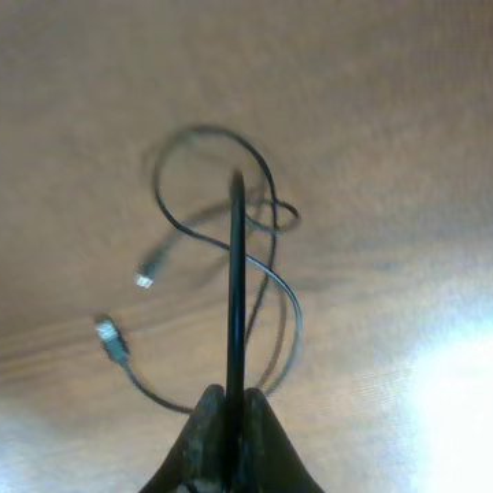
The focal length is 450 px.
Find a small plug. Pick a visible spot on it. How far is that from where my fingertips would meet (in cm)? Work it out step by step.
Where the fingertips would meet: pixel (237, 408), depth ≈ 9.5 cm
Small plug: pixel (103, 323), depth ≈ 34.2 cm
Ahead = object depth − fingertip depth = 34.2 − 9.5 = 24.7 cm
Right of the fingertips ≈ -10.4 cm
Down from the fingertips ≈ 2.6 cm
Straight-line distance = √(ahead² + right² + down²) = √(24.7² + (-10.4)² + 2.6²) = 26.9 cm
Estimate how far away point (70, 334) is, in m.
0.347
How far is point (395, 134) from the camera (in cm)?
29.9
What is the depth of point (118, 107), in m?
0.325
